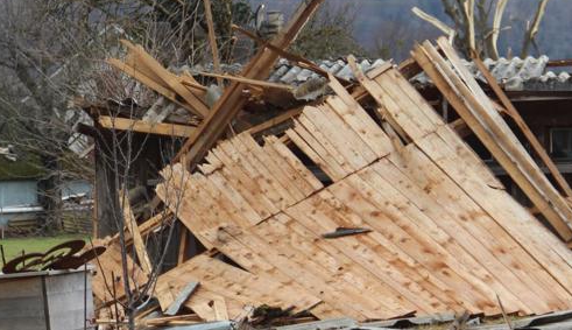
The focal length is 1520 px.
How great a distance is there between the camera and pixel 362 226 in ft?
61.0

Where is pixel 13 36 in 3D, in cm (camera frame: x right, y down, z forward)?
(-926, -436, 5189)

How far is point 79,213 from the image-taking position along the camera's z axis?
32795 mm

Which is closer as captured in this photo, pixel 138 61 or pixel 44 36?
pixel 138 61

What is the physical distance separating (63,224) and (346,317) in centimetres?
3050

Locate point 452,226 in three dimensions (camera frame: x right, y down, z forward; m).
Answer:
(2.00, 0.74, 18.30)

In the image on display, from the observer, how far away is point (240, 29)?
19.9 m

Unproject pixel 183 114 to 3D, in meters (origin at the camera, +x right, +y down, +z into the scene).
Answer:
(-1.44, -0.71, 21.48)

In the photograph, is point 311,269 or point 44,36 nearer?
point 311,269

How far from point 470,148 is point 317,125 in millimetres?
1975

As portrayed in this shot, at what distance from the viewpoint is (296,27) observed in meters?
21.1

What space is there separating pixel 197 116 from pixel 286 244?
3121mm

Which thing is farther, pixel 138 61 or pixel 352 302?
pixel 138 61

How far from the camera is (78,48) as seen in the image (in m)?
36.4

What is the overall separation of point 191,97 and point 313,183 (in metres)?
2.77

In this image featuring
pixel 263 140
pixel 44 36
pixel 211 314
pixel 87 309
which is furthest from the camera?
pixel 44 36

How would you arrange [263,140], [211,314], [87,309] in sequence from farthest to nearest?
[263,140]
[211,314]
[87,309]

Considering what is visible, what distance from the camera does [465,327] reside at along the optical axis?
1616cm

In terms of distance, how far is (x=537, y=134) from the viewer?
65.8 feet

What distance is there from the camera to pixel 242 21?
40613mm

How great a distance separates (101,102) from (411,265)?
585 cm

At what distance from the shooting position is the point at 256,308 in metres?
17.4

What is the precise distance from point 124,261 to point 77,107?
10.5 metres
